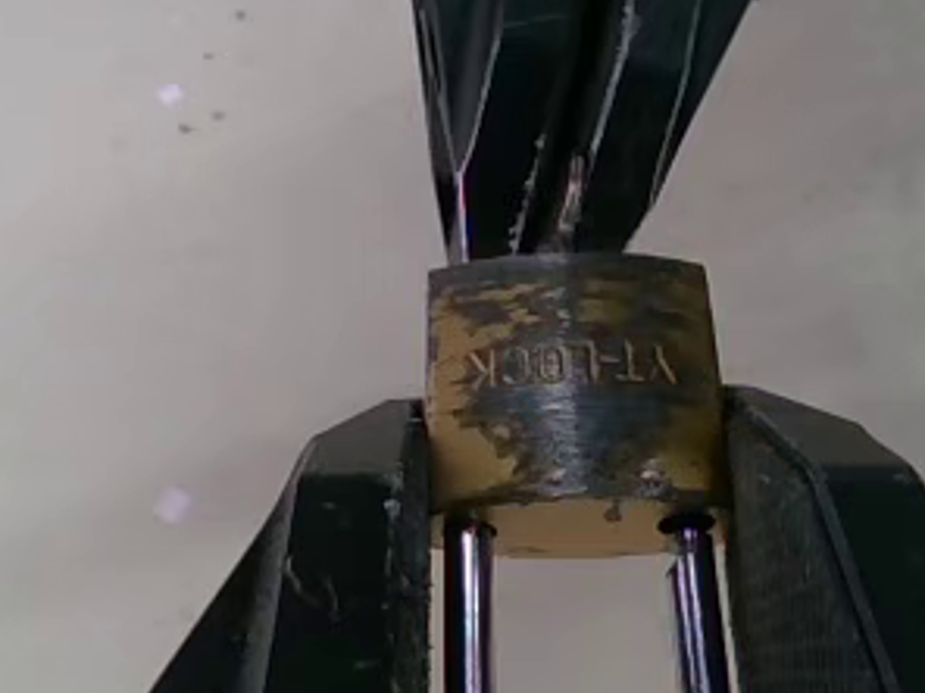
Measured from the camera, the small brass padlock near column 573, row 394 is 9.3 cm away.
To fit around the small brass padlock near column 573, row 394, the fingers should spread 2.2 cm.
